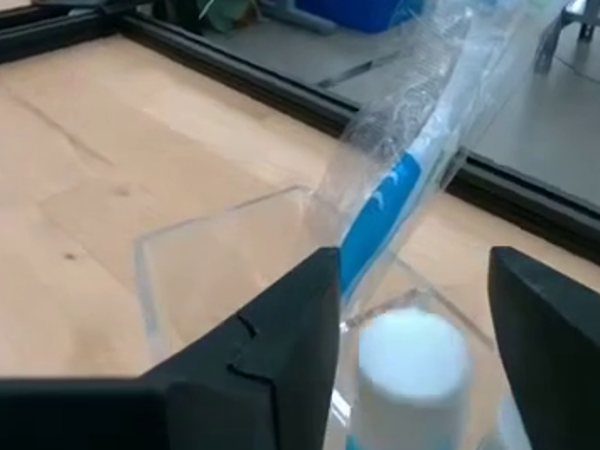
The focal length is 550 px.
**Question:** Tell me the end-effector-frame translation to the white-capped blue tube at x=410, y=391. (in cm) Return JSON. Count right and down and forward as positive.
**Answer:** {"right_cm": -0.2, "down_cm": 0.9, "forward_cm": -2.4}

